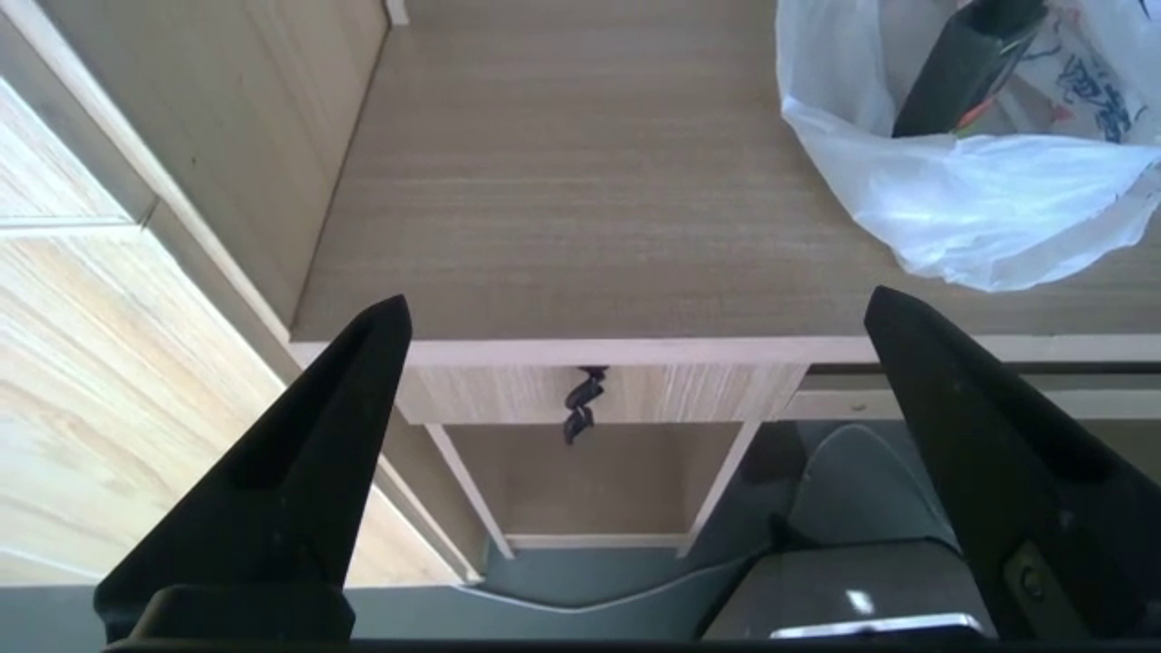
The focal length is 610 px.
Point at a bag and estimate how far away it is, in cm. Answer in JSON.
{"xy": [982, 207], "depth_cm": 29.6}
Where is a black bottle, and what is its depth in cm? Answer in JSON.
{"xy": [973, 66], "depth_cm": 32.0}
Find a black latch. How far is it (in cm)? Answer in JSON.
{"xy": [581, 403], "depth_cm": 35.6}
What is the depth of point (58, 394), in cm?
33.7
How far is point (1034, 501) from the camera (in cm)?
7.8
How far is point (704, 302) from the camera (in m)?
0.330
